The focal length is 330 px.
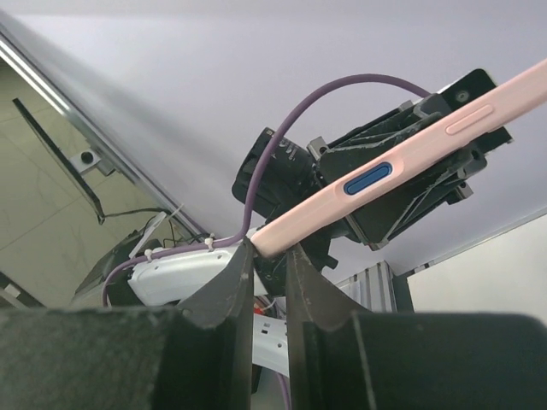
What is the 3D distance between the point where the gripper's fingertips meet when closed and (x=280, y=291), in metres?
0.197

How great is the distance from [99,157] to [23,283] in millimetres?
2096

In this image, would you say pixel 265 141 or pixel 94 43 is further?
pixel 94 43

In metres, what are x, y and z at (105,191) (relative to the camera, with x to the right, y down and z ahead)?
(-1.307, -0.137, 2.564)

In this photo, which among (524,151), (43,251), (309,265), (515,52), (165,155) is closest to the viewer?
(309,265)

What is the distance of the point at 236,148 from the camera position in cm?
65.3

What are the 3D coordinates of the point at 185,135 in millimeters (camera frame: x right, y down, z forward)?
(-179, -148, 667)

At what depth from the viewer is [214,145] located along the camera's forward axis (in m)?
0.662

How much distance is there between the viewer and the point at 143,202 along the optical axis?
2.449ft

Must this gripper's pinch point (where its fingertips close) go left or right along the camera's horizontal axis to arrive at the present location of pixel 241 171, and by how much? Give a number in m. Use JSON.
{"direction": "left", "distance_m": 0.028}

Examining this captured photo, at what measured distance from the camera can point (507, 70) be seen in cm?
50.2

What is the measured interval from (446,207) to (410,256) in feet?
0.420

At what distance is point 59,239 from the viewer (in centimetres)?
250.6

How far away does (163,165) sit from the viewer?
0.715 meters

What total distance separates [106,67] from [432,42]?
22.83 inches

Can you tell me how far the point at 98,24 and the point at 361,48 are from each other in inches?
18.53

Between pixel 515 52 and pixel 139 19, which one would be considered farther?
pixel 139 19

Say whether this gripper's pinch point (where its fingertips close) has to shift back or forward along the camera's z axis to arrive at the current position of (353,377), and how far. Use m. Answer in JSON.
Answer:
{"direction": "back", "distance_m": 0.115}

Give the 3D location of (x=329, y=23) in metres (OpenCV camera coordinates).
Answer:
(0.085, -0.287, 0.510)

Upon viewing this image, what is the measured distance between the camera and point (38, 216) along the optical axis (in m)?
2.487

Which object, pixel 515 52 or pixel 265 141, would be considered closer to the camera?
pixel 265 141

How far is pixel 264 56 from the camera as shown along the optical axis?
21.92 inches

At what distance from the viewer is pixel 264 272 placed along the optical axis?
33.2 cm

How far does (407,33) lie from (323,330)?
57.7 centimetres

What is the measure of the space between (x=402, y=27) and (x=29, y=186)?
2.934 meters

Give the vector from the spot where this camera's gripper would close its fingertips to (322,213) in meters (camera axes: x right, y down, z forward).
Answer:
(0.021, -0.016, -0.014)

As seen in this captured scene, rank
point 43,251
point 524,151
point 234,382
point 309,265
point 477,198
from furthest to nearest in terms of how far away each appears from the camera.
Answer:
point 43,251 > point 477,198 > point 524,151 > point 309,265 > point 234,382
